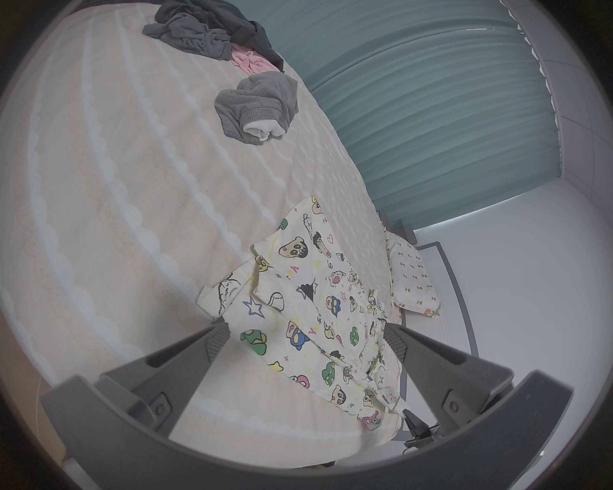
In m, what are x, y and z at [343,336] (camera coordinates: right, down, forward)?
(0.086, 0.204, 0.334)

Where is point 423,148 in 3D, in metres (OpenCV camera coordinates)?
(1.019, -0.830, 1.107)

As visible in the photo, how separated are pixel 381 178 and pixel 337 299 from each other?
145.1 cm

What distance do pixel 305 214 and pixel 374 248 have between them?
61.2cm

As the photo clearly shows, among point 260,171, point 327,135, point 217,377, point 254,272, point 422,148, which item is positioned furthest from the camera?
point 422,148

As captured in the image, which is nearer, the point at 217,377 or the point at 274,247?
the point at 217,377

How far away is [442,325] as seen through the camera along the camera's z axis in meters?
0.796

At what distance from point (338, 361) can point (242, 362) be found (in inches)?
7.24

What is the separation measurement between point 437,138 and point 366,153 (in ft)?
2.144

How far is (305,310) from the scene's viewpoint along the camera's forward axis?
0.680 feet

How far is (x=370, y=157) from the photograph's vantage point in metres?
1.316

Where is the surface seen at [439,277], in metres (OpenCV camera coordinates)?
(1.043, 0.253, 1.052)

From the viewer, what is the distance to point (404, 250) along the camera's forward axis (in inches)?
45.43

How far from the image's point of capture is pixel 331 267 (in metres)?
0.342

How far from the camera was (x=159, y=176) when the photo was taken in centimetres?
13.0

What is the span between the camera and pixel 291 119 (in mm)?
335

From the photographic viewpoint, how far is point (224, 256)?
0.574ft

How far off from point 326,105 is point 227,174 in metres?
1.429

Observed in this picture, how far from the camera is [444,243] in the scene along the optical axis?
1.247 m

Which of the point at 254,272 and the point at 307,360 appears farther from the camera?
the point at 307,360

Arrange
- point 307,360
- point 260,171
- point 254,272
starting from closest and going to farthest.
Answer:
point 254,272 → point 307,360 → point 260,171

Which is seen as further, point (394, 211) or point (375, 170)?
point (394, 211)

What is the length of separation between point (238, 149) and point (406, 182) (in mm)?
1605
